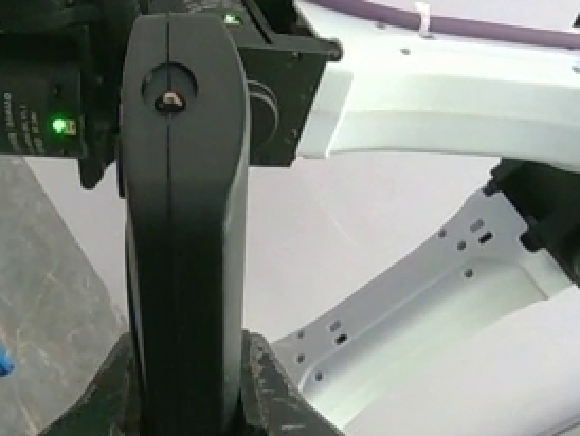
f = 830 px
more distant of the remote control at (183, 221) / the surface at (396, 375) = The surface at (396, 375).
the remote control at (183, 221) → the surface at (568, 73) length = 358 millimetres.
real distance the surface at (333, 343) to the surface at (231, 66) = 435 millimetres.
spatial distance the surface at (64, 1) to the surface at (396, 375) = 316 millimetres.
distance from the surface at (195, 274) to the surface at (9, 233) = 630 millimetres.
depth diff the surface at (568, 73) - the surface at (231, 66) = 317 millimetres.
nearer item, the surface at (64, 1) vs the surface at (333, 343) = The surface at (64, 1).
